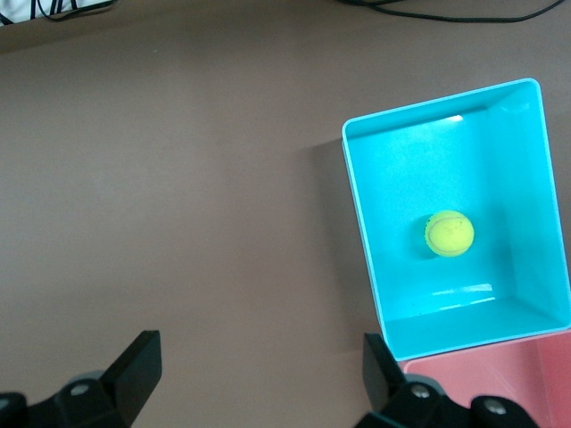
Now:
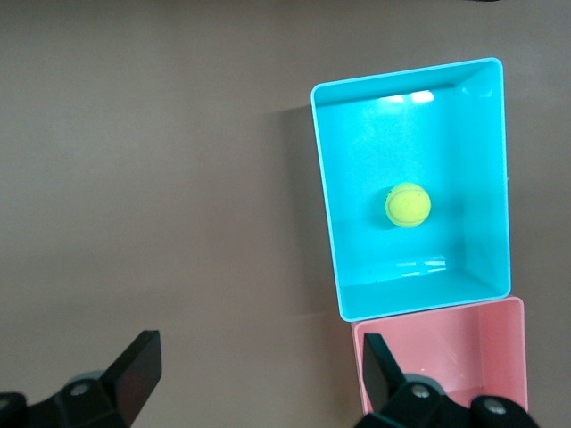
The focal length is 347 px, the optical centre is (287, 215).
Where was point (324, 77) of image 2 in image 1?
[353, 111]
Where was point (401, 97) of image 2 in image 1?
[432, 124]
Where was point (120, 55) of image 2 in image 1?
[156, 105]
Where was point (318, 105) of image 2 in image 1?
[350, 138]
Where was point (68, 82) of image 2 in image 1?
[108, 134]
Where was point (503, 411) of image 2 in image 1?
on the gripper
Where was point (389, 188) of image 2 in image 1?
[427, 216]
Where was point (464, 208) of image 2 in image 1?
[509, 232]
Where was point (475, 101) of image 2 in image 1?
[511, 122]
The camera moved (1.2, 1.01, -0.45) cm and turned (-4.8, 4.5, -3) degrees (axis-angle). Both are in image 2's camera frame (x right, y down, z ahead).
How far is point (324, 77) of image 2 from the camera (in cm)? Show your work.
In image 1: (353, 111)
Lens distortion: small
With the camera's turn undone = (353, 111) rotated by (4.8, -4.5, 3) degrees = (333, 83)
Disparity in x = 333 - 324 = 9 px, too small to triangulate
Estimated depth ≈ 51.8 cm
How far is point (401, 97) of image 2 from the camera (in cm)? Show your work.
In image 1: (432, 124)
Lens distortion: small
With the camera's turn undone = (432, 124) rotated by (4.8, -4.5, 3) degrees = (409, 102)
Disparity in x = 409 - 401 = 8 px, too small to triangulate
Estimated depth ≈ 52.4 cm
